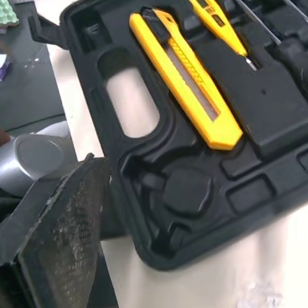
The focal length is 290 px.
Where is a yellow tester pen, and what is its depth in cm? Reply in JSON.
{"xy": [209, 9], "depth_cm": 22.2}
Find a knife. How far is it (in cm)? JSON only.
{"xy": [184, 80], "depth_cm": 19.2}
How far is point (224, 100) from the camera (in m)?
0.183
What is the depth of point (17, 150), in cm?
33.3
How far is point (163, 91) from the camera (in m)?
0.190
